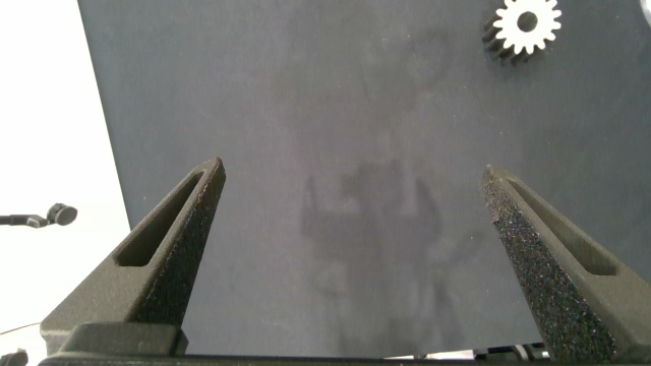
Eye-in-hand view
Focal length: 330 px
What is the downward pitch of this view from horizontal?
81°.

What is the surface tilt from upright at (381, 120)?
90°.

